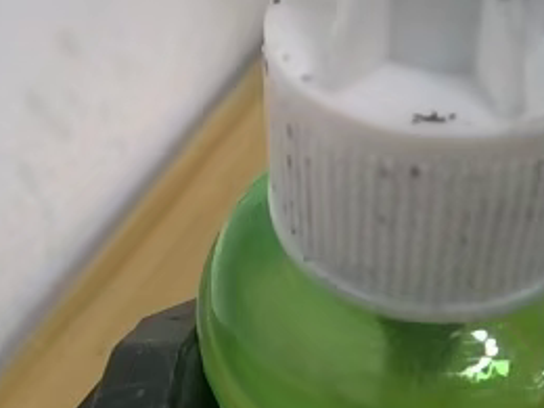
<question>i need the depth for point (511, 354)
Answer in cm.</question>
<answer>6.2 centimeters.</answer>
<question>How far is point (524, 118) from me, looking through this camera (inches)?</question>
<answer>2.1 inches.</answer>
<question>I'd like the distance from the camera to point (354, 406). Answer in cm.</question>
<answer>6.4 centimeters.</answer>
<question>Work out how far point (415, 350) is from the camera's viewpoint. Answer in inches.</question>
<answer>2.4 inches.</answer>
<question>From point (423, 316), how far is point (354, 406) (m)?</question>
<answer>0.010 meters.</answer>
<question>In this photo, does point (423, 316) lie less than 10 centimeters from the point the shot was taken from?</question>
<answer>Yes.</answer>
